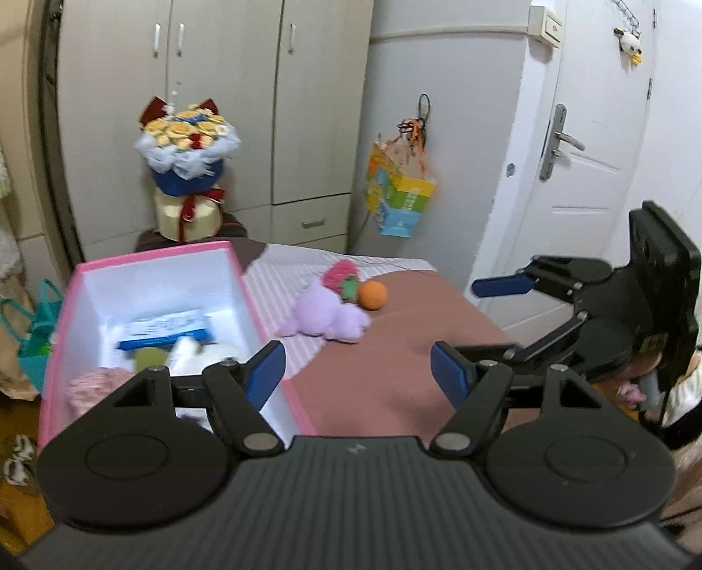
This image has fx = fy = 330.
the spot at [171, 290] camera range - 38.1 cm
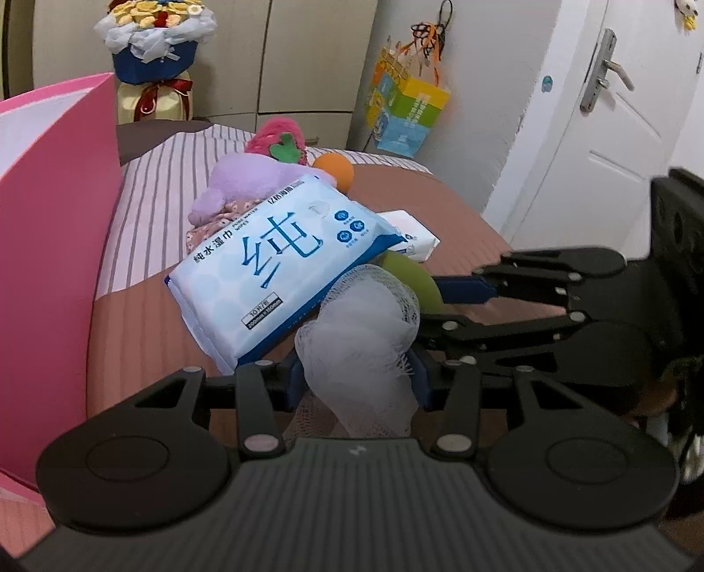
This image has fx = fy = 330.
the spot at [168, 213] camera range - 23.3 cm
